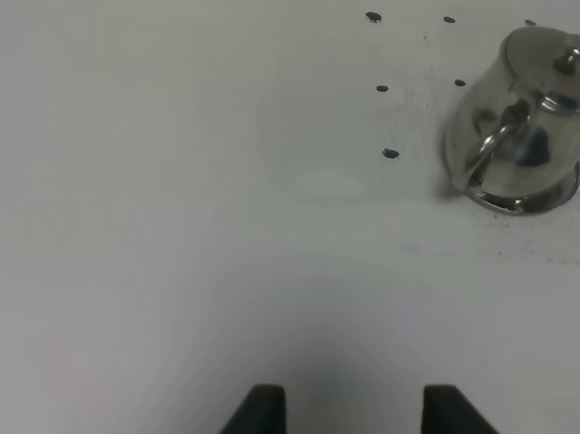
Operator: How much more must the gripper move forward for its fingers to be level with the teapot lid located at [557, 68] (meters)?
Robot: 0.271 meters.
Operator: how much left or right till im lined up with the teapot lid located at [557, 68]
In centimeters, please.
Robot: Right by 12.1 centimeters.
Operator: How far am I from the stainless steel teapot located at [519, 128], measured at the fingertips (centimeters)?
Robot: 28.7 centimeters.
